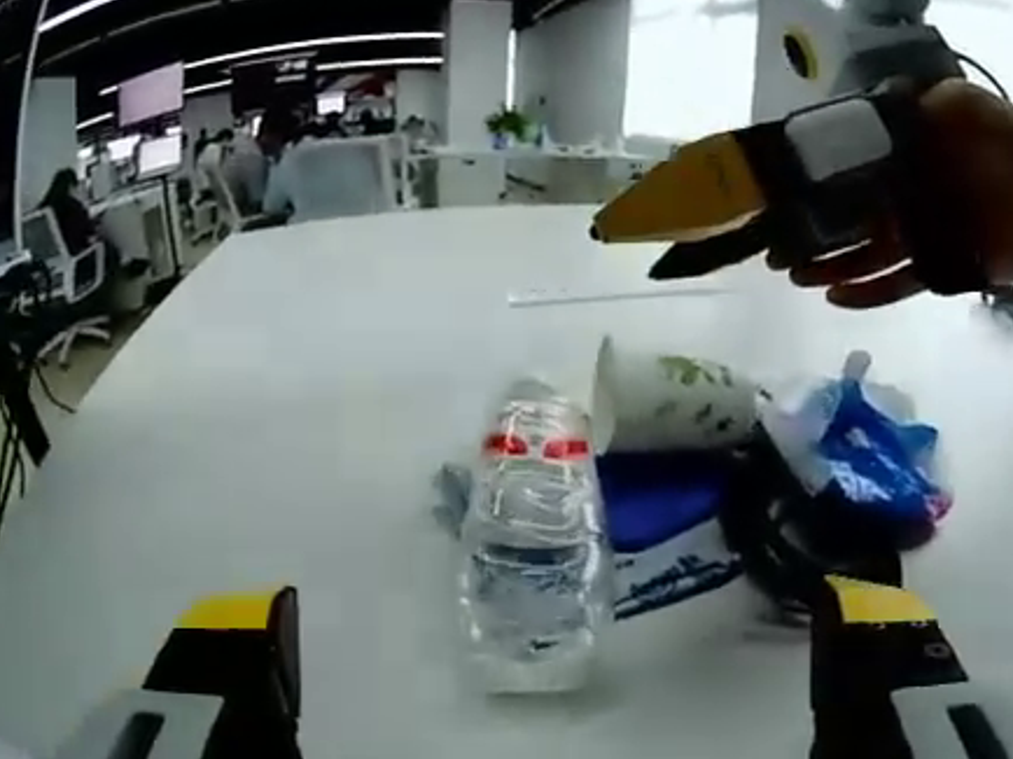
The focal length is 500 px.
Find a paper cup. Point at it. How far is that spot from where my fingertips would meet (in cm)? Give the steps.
Where the fingertips would meet: pixel (528, 573), depth ≈ 12.4 cm
Paper cup: pixel (659, 402), depth ≈ 24.3 cm
Ahead = object depth − fingertip depth = 24.3 − 12.4 = 11.9 cm
Right of the fingertips ≈ 6.3 cm
Down from the fingertips ≈ -4.0 cm
Total distance = √(ahead² + right² + down²) = √(11.9² + 6.3² + (-4.0)²) = 14.0 cm
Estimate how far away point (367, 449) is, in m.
0.293
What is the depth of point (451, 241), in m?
0.752
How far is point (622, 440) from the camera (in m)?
0.247
